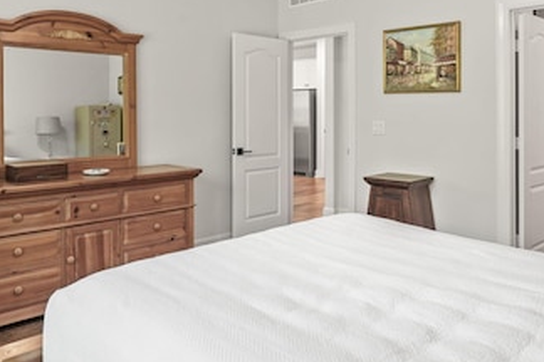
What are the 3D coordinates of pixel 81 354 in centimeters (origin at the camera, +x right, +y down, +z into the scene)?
(-54, 49, 143)

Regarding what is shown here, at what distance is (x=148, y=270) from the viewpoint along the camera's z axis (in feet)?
6.05

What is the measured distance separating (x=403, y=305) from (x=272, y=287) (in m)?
0.41

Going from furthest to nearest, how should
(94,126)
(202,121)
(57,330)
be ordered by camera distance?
1. (202,121)
2. (94,126)
3. (57,330)

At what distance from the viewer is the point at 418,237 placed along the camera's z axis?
244cm

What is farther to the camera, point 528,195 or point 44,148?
point 528,195

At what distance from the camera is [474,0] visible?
3.77 m

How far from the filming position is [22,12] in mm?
3165

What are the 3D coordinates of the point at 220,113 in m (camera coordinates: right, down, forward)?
(-0.49, -0.64, 4.55)

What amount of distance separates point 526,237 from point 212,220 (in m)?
2.52

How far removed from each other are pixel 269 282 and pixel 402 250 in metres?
0.70

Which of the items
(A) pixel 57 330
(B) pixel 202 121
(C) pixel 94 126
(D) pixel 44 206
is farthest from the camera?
(B) pixel 202 121

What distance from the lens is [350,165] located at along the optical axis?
464 centimetres

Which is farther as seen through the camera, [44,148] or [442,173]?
[442,173]

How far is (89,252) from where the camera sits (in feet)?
10.6

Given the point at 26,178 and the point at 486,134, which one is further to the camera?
the point at 486,134

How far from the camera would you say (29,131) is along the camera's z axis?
129 inches

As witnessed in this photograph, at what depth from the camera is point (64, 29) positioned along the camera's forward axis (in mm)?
3370

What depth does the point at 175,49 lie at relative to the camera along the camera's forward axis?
13.6ft

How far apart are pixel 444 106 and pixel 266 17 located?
195 cm

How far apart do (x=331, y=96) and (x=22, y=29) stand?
143 inches

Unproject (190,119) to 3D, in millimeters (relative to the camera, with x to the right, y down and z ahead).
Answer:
(-731, -552, 4309)

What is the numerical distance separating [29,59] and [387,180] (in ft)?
9.25
